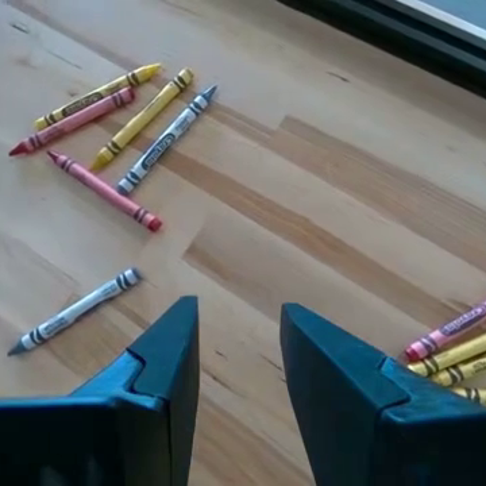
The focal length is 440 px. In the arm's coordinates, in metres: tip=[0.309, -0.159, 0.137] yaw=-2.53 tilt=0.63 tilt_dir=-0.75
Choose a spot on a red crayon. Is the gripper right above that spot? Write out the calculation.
Red crayon: pixel (149, 220)
Where the gripper would land: (266, 341)
Error right in the picture ≈ -0.069 m
Error up in the picture ≈ 0.071 m
Picture right, in the arm's axes = (cos(yaw), sin(yaw)) = (cos(-2.53), sin(-2.53)) = (-0.819, -0.574)
Picture up, in the arm's axes = (-sin(yaw), cos(yaw)) = (0.574, -0.819)
Move = error right × picture right + error up × picture up = -0.069 × (-0.819, -0.574) + 0.071 × (0.574, -0.819) = (0.097, -0.019) m
Target = tip + move = (0.309, -0.159) + (0.097, -0.019) = (0.406, -0.178) m
Length of the move = √(0.097² + (-0.019)²) = 0.099 m
Lined up (within 0.02 m)? 0.099 ≥ 0.02, so no
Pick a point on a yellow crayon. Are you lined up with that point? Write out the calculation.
Yellow crayon: pixel (181, 81)
Where the gripper would land: (266, 341)
Error right in the picture ≈ -0.050 m
Error up in the picture ≈ 0.165 m
Picture right, in the arm's axes = (cos(yaw), sin(yaw)) = (cos(-2.53), sin(-2.53)) = (-0.819, -0.574)
Picture up, in the arm's axes = (-sin(yaw), cos(yaw)) = (0.574, -0.819)
Move = error right × picture right + error up × picture up = -0.050 × (-0.819, -0.574) + 0.165 × (0.574, -0.819) = (0.136, -0.106) m
Target = tip + move = (0.309, -0.159) + (0.136, -0.106) = (0.445, -0.265) m
Length of the move = √(0.136² + (-0.106)²) = 0.172 m
Lined up (within 0.02 m)? 0.172 ≥ 0.02, so no
